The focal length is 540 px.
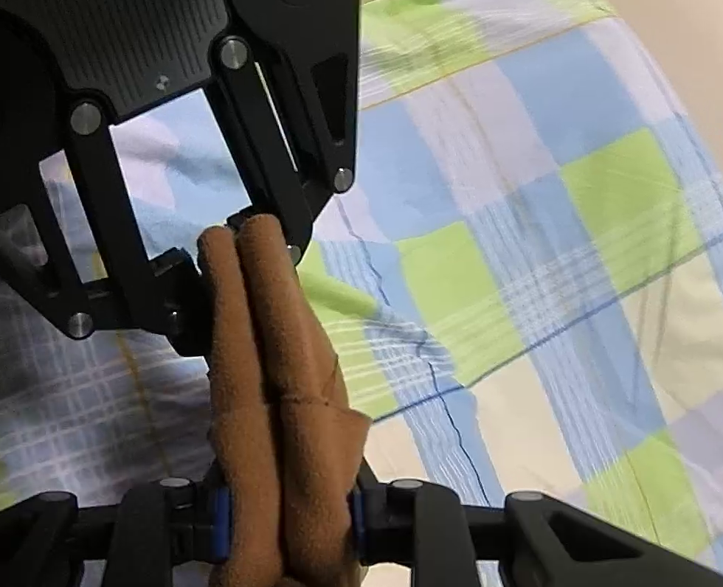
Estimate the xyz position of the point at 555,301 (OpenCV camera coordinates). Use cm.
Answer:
(22.4, 0.8, 61.1)

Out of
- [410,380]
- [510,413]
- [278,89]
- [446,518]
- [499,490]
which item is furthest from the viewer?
[510,413]

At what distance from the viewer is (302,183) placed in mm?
145

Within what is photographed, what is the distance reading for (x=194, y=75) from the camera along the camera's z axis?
0.360 feet

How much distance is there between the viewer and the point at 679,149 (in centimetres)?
59.8

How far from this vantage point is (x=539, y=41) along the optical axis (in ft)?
2.064

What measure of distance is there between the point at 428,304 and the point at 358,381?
0.210 meters

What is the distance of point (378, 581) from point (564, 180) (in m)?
0.505

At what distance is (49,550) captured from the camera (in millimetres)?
64

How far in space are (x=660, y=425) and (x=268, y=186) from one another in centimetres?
61.3

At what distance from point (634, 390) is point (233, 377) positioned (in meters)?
0.604

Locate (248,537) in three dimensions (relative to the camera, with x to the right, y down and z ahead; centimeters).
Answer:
(-2.1, 4.7, 9.9)

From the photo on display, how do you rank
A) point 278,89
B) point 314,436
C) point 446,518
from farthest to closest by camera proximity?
point 278,89
point 314,436
point 446,518

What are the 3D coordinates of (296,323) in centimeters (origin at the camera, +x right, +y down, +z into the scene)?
(-1.3, 0.6, 11.4)

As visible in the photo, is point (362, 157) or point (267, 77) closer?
point (267, 77)

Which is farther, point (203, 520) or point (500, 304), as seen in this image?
point (500, 304)

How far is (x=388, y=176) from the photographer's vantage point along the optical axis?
59.9 cm

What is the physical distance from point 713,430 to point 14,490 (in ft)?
2.274

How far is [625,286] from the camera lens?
1.978ft

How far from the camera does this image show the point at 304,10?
11.8 centimetres

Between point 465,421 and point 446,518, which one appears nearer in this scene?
point 446,518

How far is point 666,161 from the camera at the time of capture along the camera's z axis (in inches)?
23.48

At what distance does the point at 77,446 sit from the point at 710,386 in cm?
66.1
